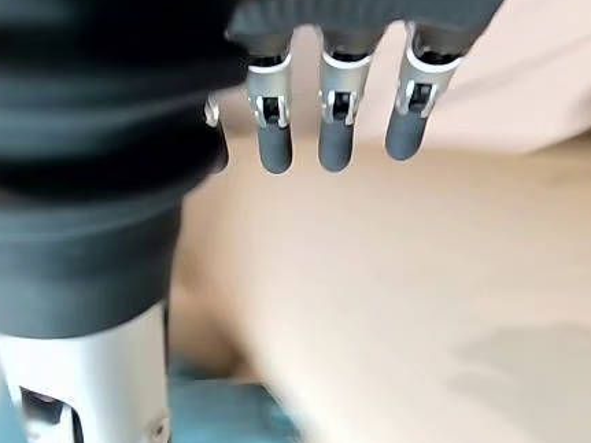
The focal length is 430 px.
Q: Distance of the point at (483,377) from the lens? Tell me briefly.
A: That's 22.8 centimeters.
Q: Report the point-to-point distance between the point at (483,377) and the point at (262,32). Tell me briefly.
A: About 21.3 centimeters, straight-line.
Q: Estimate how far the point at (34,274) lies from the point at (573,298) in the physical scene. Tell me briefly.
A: Close to 22.9 centimeters.
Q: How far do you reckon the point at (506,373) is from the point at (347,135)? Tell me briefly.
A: Just about 14.5 centimeters.
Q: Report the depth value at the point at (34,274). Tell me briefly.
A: It's roughly 6.2 centimeters from the lens.
